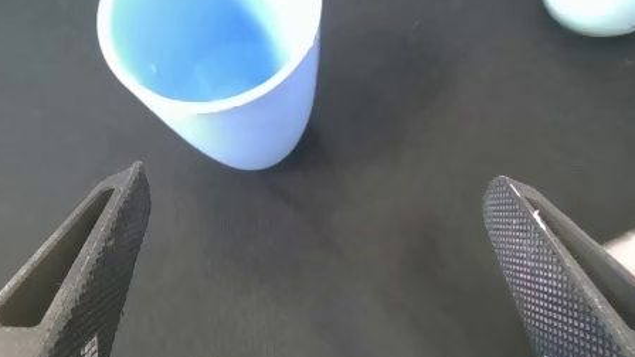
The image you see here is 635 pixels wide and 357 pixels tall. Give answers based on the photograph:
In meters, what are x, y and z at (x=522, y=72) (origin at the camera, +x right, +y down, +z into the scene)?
(0.109, -0.056, 0.259)

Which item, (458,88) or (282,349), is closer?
(282,349)

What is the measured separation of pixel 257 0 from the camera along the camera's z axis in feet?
0.66

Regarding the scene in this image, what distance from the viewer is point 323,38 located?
0.885ft

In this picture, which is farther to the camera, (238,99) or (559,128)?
(559,128)

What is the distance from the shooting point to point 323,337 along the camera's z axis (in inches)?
8.76

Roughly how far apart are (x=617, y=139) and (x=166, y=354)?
25.4 centimetres

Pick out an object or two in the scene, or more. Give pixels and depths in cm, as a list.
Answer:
- blue cup (213, 53): 22.8 cm

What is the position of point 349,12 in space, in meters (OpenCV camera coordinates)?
(0.018, -0.096, 0.274)

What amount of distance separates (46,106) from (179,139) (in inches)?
3.44

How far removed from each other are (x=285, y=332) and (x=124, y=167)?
0.418 feet

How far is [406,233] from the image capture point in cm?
23.6

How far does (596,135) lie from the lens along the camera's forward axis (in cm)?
24.8

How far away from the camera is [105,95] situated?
0.27 metres

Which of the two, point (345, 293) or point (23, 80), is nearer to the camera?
point (345, 293)

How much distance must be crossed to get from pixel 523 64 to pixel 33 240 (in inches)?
11.24

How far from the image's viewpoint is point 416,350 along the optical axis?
0.722 ft

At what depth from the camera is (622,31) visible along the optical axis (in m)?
0.25
